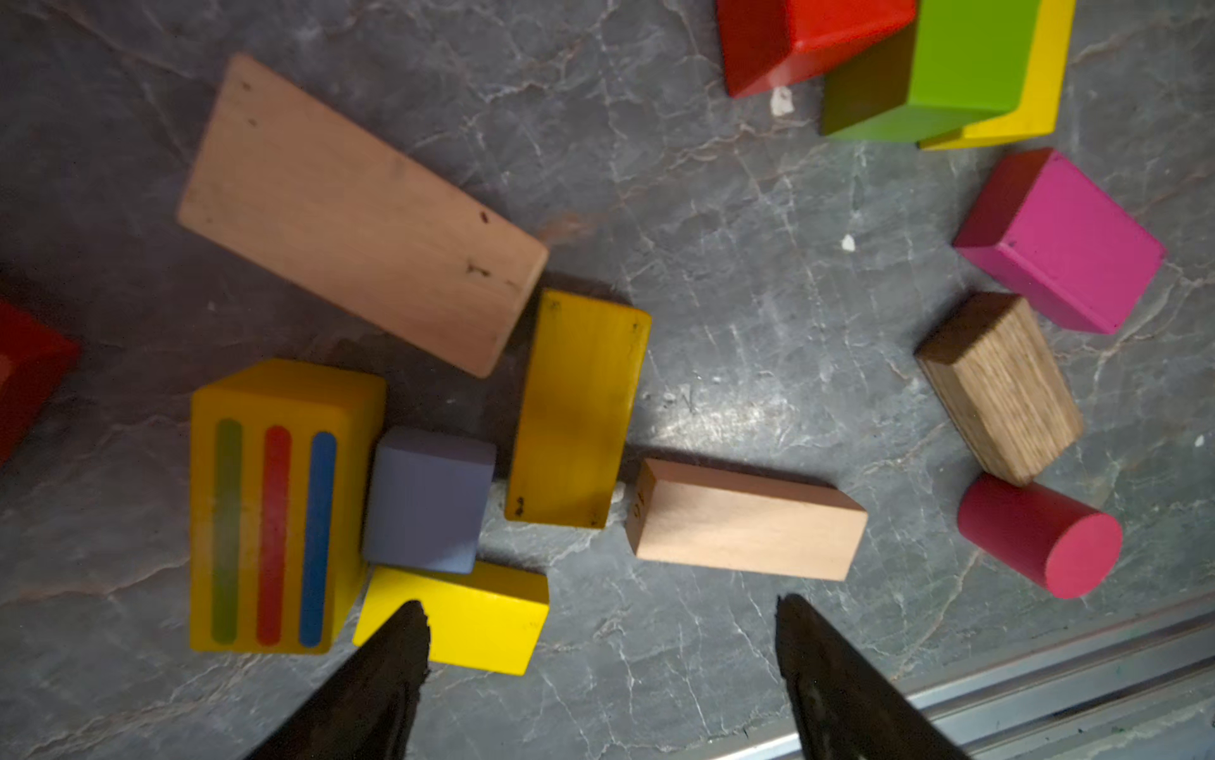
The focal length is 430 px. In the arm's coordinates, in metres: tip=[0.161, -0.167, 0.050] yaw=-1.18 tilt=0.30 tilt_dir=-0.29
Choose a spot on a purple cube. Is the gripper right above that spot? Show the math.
Purple cube: at (432, 476)
Where the gripper would land: (577, 515)
Gap right in the image ≈ -0.039 m
Gap up in the image ≈ 0.023 m
Image right, in the arm's axes = (cos(yaw), sin(yaw)) = (cos(-1.18), sin(-1.18)) = (0.381, -0.925)
Image up, in the arm's axes = (-sin(yaw), cos(yaw)) = (0.925, 0.381)
Move = gap right · image right + gap up · image up = -0.039 · (0.381, -0.925) + 0.023 · (0.925, 0.381) = (0.006, 0.045) m
Target = tip + move = (0.161, -0.167) + (0.006, 0.045) = (0.167, -0.122) m
Length of the move = √(0.006² + 0.045²) = 0.045 m
Lined up (within 0.02 m)? 0.045 ≥ 0.02, so no
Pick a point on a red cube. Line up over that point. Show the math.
Red cube: at (786, 40)
Where the gripper would land: (577, 515)
Gap right in the image ≈ 0.041 m
Gap up in the image ≈ 0.113 m
Image right, in the arm's axes = (cos(yaw), sin(yaw)) = (cos(-1.18), sin(-1.18)) = (0.381, -0.925)
Image up, in the arm's axes = (-sin(yaw), cos(yaw)) = (0.925, 0.381)
Move = gap right · image right + gap up · image up = 0.041 · (0.381, -0.925) + 0.113 · (0.925, 0.381) = (0.120, 0.005) m
Target = tip + move = (0.161, -0.167) + (0.120, 0.005) = (0.281, -0.162) m
Length of the move = √(0.120² + 0.005²) = 0.120 m
Lined up before the move (within 0.02 m)? 0.120 ≥ 0.02, so no
